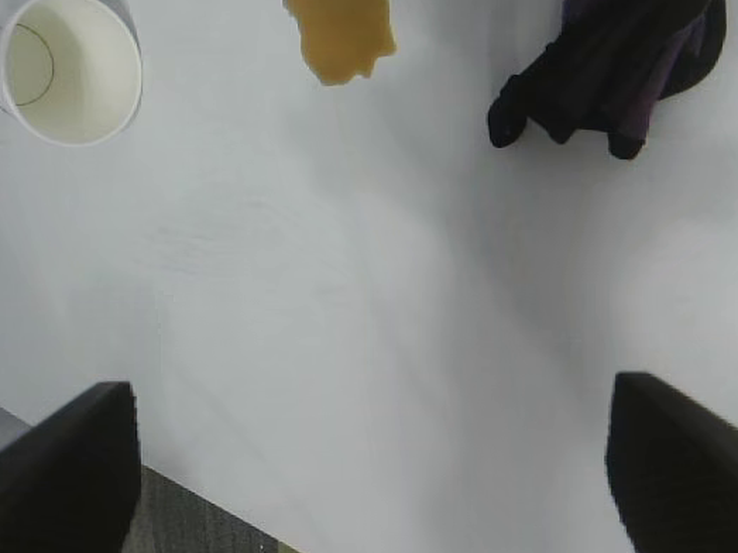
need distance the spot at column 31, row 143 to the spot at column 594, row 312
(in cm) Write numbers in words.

forty-one centimetres

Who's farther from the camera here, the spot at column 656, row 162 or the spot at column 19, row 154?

the spot at column 19, row 154

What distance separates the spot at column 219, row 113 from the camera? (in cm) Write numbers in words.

forty centimetres

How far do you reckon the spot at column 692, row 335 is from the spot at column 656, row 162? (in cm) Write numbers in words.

six centimetres

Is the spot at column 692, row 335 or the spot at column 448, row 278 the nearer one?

the spot at column 692, row 335

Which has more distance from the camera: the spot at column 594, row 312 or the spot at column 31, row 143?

the spot at column 31, row 143

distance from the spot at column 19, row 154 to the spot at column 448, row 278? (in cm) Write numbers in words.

thirty-six centimetres

